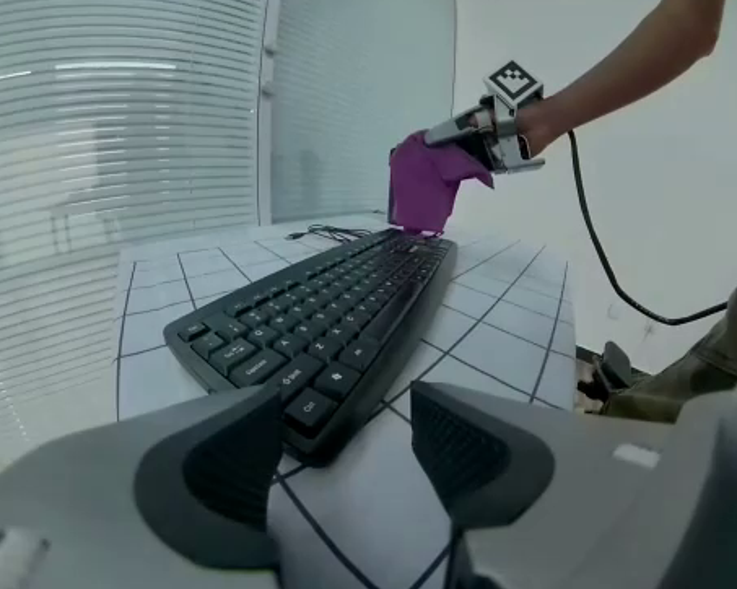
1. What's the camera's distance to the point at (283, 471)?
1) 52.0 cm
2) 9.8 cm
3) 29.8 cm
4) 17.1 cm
2)
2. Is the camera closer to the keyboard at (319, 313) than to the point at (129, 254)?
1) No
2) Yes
2)
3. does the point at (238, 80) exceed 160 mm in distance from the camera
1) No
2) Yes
2)
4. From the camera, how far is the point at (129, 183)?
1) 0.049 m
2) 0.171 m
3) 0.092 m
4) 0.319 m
4)
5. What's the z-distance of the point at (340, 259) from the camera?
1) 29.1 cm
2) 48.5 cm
1)
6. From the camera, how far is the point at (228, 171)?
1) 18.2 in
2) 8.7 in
1)
